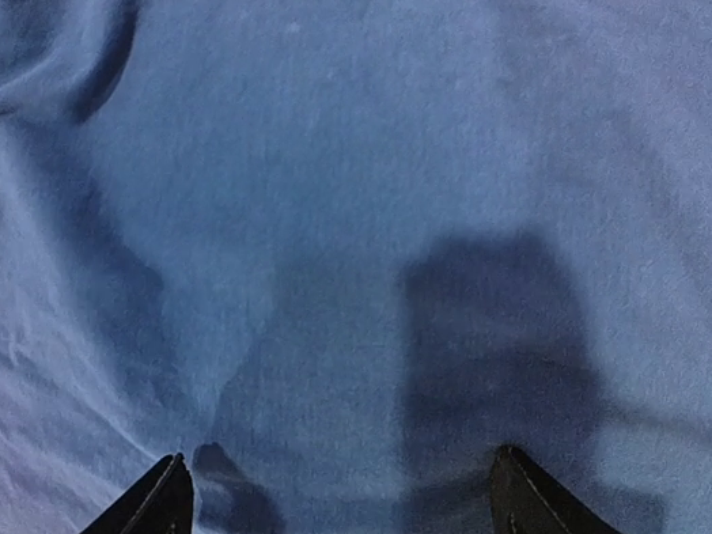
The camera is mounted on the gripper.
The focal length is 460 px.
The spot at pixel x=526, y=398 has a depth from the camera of 9.5 centimeters.
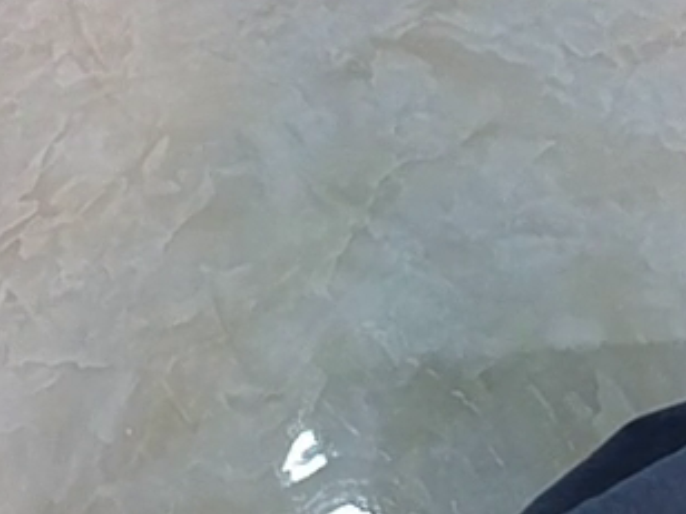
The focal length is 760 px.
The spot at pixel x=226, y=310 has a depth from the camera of 24.8 centimeters.
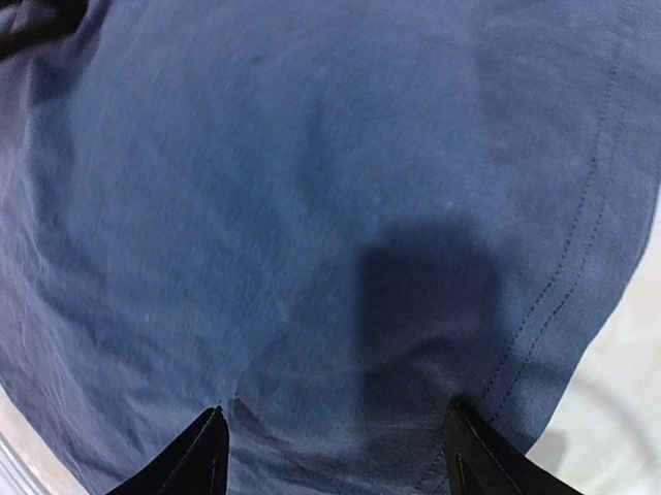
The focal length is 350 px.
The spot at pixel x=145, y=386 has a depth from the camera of 11.7 centimeters.
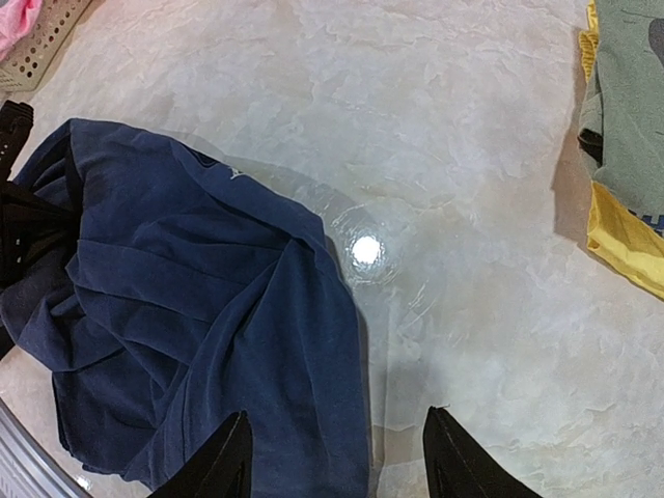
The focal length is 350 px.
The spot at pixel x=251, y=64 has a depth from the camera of 27.0 centimeters.
